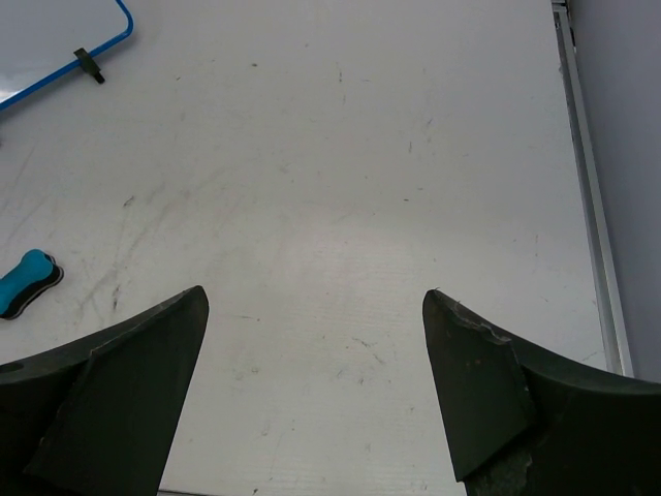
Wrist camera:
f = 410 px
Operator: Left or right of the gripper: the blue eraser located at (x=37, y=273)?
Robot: The blue eraser located at (x=37, y=273)? left.
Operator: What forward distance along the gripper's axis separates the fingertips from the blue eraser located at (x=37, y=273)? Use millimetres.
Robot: 155 millimetres more.
